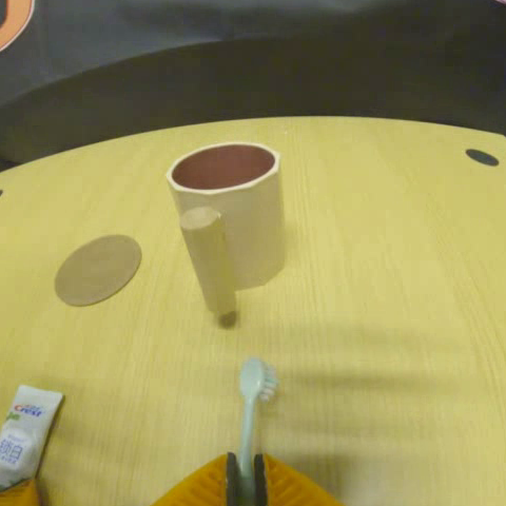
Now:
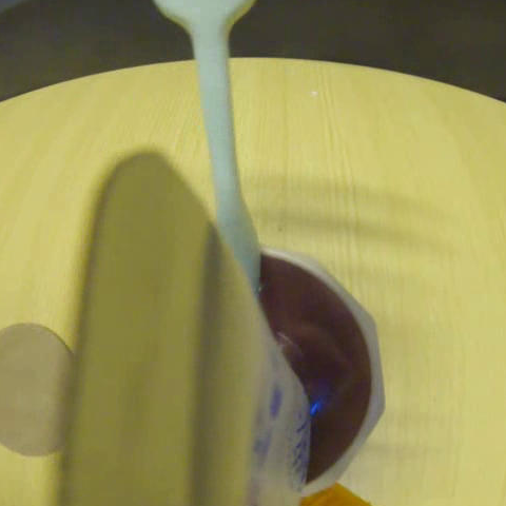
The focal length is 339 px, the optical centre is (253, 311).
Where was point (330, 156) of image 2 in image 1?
[293, 158]
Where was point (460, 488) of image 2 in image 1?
[418, 302]
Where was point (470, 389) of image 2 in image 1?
[398, 243]
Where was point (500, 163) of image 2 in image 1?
[408, 152]
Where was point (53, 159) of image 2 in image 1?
[130, 171]
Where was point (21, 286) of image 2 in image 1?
[108, 221]
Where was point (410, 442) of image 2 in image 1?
[360, 268]
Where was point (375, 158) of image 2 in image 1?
[320, 157]
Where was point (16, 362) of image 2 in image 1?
[96, 253]
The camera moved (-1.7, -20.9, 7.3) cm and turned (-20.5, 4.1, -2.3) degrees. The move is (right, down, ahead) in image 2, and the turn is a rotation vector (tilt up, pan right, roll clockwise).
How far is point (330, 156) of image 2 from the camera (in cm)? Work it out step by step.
Match in image 1: (293, 158)
Lens distortion: too large to triangulate
Depth ≈ 20.8 cm
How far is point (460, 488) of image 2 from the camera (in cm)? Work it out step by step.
Match in image 1: (418, 302)
Lens distortion: too large to triangulate
Depth ≈ 15.2 cm
